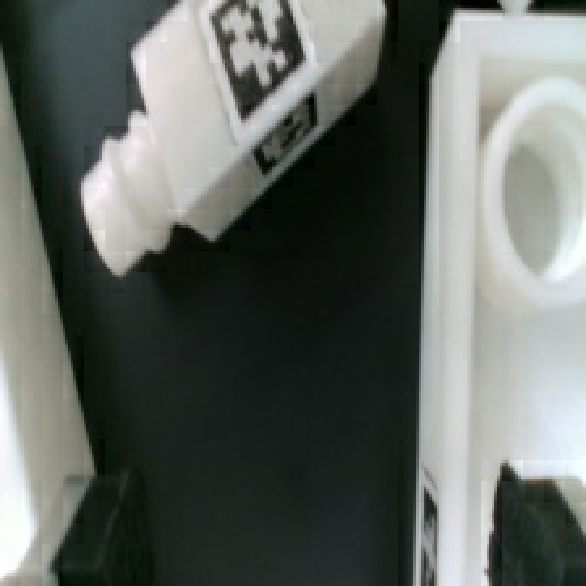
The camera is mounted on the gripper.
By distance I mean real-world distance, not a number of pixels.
Operator: For the log: distance between the spot at (173, 304) and the spot at (210, 64)?
Robot: Approximately 5.1 centimeters
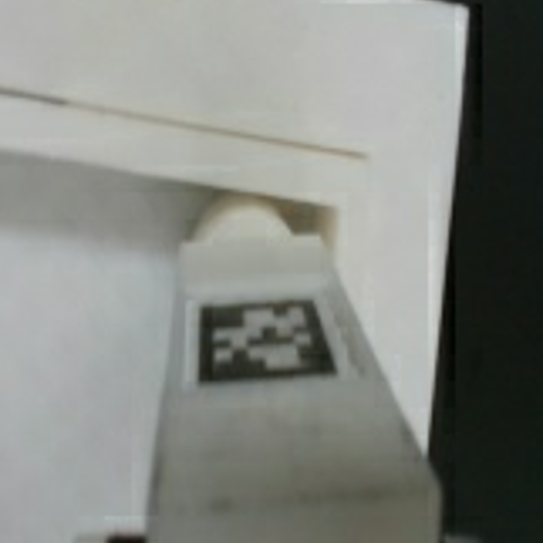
Operator: For the log: distance between the spot at (453, 440) and the spot at (62, 214)?
Robot: Approximately 12.3 centimeters
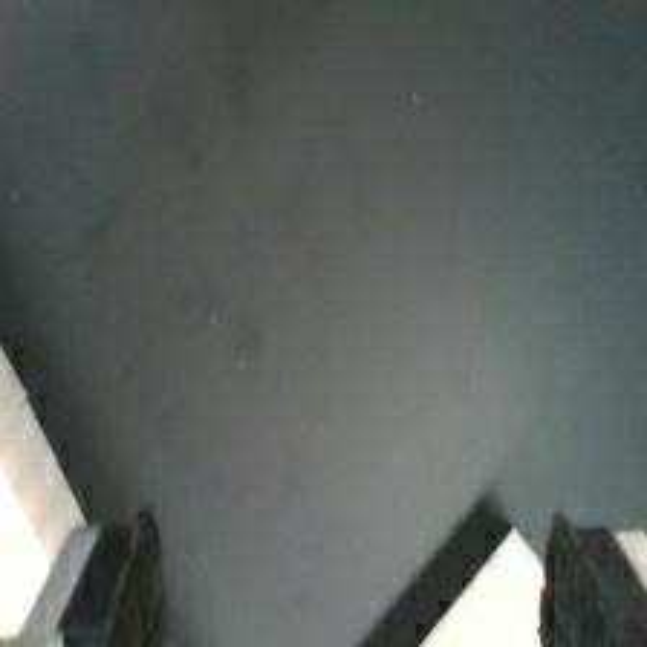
Operator: For the log: distance between the spot at (232, 414) and the spot at (544, 376)?
Robot: Approximately 14.0 centimeters
